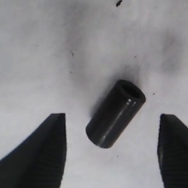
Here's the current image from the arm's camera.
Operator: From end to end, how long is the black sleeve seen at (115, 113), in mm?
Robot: Around 38 mm, longest side.
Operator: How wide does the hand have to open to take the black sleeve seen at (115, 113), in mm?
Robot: That'd be about 18 mm.
